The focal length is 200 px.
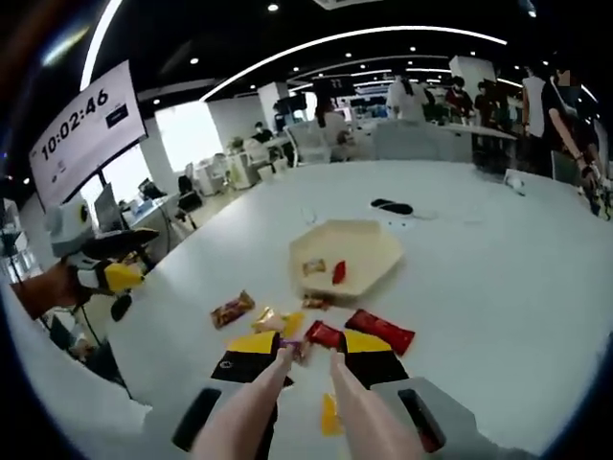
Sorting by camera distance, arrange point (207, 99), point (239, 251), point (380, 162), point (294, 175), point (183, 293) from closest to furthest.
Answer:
point (183, 293) → point (239, 251) → point (380, 162) → point (294, 175) → point (207, 99)

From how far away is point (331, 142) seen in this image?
6.577 ft

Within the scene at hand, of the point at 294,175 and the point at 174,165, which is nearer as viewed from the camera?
the point at 294,175

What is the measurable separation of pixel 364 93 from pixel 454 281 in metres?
7.037

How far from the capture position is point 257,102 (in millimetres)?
5742

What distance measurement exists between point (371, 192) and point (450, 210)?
26.4 centimetres

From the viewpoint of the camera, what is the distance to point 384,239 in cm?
38.0

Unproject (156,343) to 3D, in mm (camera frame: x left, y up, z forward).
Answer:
(319, -220, 286)

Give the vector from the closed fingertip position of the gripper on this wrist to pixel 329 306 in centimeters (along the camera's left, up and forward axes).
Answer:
(-1.8, -5.3, 17.8)

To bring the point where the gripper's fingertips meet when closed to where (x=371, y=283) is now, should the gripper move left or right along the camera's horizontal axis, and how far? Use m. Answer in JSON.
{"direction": "right", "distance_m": 0.079}

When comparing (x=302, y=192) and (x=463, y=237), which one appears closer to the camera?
(x=463, y=237)

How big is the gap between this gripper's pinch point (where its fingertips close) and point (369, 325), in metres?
0.152

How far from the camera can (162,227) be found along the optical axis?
1.987 m

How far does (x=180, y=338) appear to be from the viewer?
0.963ft

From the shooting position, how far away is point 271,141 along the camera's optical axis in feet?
12.130

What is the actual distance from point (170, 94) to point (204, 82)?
922mm

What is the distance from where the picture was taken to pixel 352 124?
2.306 m

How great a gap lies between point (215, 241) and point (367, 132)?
2389 millimetres

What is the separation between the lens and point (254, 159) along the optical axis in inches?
134.37

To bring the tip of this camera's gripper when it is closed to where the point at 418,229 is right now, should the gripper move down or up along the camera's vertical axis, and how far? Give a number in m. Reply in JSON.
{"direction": "up", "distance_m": 0.073}

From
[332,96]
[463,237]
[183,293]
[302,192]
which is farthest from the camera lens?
[332,96]

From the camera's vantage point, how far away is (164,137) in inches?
139.66

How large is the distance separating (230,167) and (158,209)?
2.436 meters

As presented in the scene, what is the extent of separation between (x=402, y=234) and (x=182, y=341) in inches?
19.65

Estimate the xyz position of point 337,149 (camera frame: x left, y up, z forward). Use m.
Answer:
(-0.300, 0.965, 2.076)

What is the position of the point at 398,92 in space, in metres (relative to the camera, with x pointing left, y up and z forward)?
(-0.974, 1.596, 1.649)
